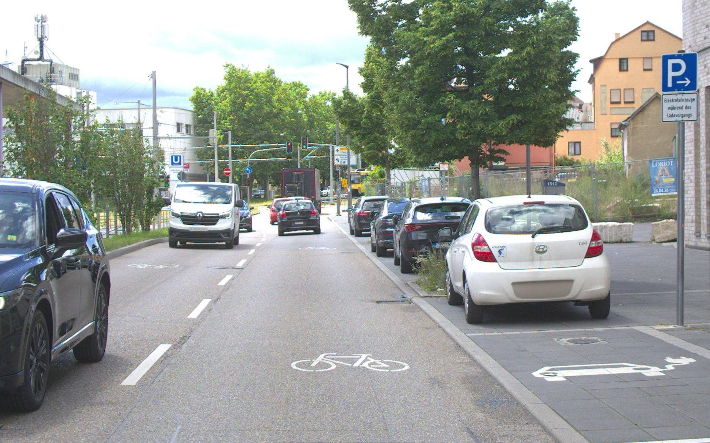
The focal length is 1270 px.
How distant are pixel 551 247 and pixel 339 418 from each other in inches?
243

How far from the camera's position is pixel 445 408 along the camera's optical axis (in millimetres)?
9415

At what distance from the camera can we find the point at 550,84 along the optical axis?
18.9 metres

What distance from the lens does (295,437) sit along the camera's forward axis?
8.23m

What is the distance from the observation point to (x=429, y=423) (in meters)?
8.83

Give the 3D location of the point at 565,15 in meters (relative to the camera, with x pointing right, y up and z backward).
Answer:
(3.53, 3.33, -21.02)

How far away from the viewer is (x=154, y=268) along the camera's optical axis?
83.9 feet

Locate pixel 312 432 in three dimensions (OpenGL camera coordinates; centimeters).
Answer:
(-27, -143, -844)

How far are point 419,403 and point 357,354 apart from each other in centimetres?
295

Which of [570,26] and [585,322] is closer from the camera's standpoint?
[585,322]

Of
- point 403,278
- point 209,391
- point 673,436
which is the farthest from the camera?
point 403,278

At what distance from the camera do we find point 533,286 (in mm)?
14348

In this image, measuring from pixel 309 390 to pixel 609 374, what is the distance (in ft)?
8.57

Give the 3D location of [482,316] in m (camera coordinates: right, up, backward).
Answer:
(1.51, -1.15, -14.81)

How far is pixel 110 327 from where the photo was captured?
37.8ft

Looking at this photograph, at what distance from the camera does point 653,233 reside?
3576 cm

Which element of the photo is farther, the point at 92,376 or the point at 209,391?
the point at 92,376

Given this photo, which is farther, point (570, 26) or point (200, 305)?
point (570, 26)

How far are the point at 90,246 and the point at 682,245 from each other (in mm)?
22730

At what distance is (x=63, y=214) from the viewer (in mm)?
10925

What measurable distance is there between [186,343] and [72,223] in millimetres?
3004

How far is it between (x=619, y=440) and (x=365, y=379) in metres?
3.37

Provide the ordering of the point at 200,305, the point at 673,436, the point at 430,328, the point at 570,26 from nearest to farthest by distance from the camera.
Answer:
the point at 673,436, the point at 430,328, the point at 200,305, the point at 570,26
